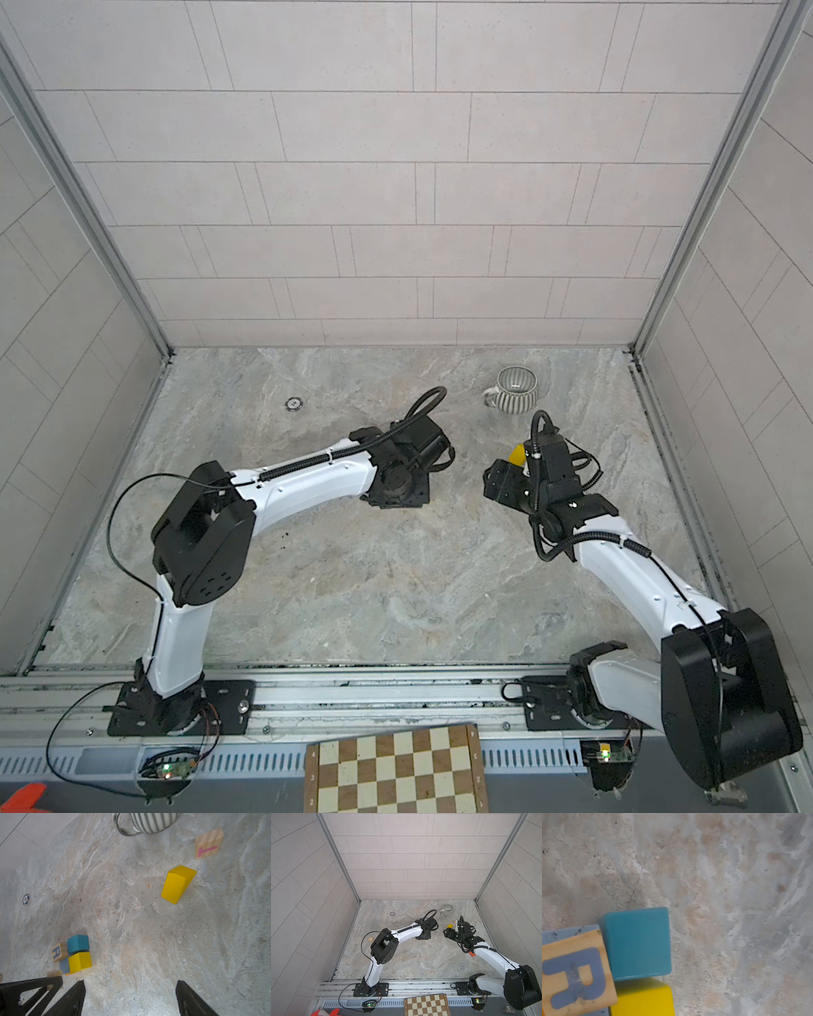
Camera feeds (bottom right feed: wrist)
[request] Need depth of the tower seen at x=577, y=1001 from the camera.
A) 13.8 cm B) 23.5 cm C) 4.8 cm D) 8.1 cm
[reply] D
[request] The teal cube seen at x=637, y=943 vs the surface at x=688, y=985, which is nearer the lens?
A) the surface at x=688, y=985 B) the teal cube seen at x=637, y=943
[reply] B
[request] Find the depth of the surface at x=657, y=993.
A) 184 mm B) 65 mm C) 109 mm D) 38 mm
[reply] C
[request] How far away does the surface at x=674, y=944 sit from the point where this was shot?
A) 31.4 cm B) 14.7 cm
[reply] B
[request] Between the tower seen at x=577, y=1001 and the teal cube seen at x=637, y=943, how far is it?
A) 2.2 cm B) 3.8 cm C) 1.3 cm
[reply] B
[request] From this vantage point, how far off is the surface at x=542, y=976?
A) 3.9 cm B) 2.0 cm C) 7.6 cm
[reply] C
